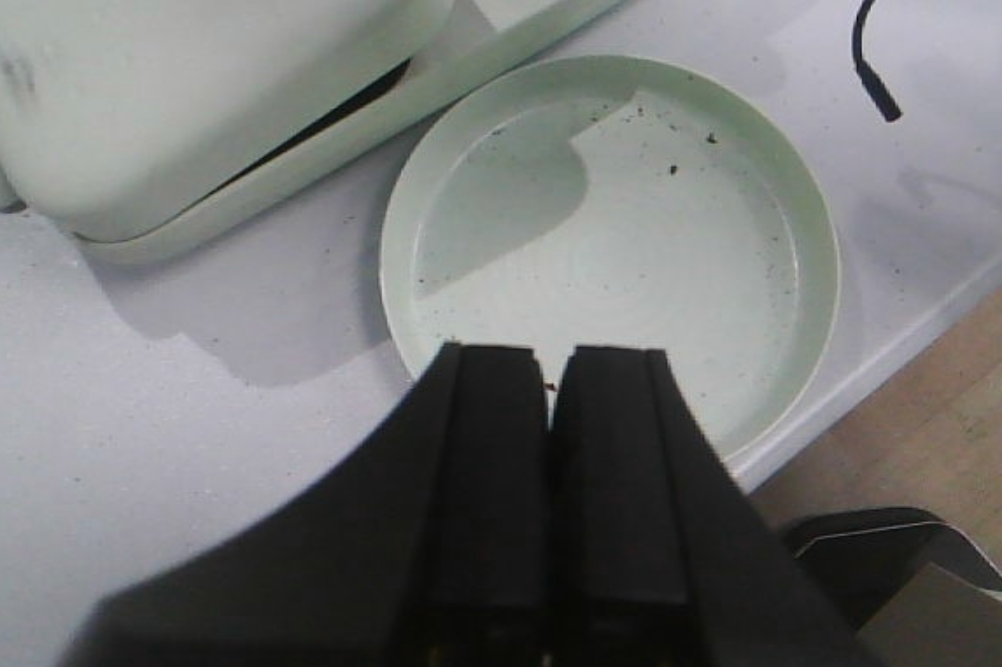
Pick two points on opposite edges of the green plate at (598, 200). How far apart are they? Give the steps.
Physical size ≈ 18.3 cm
Edge pixels: (398, 181), (835, 297)
Size in the image = √((835 - 398)² + (297 - 181)²) = 452 px
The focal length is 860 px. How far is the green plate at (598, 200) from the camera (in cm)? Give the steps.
Distance = focal length × physical size / size in the image = 860 × 18.3 / 452 = 34.8 cm
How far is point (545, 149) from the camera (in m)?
0.379
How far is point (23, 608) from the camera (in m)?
0.312
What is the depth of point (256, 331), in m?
0.352
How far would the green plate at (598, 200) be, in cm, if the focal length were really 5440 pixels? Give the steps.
Distance = focal length × physical size / size in the image = 5440 × 18.3 / 452 = 220.2 cm
